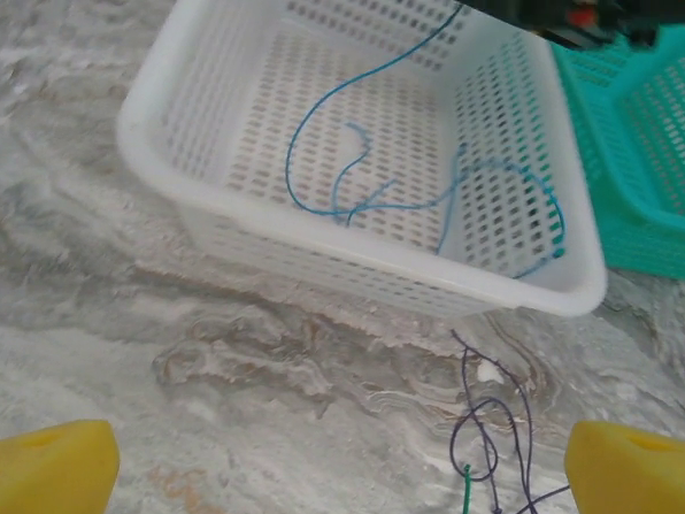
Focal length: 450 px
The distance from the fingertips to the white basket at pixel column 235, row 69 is 0.32 meters.
